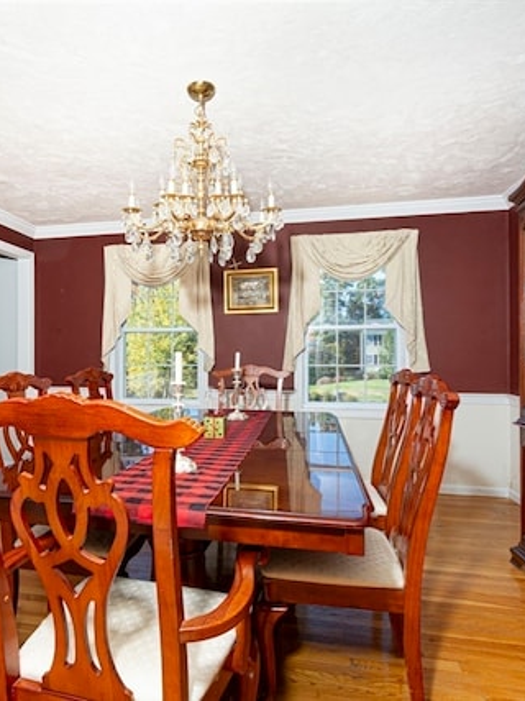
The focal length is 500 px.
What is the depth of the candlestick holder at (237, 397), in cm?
316.2
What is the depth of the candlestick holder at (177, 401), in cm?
195.8
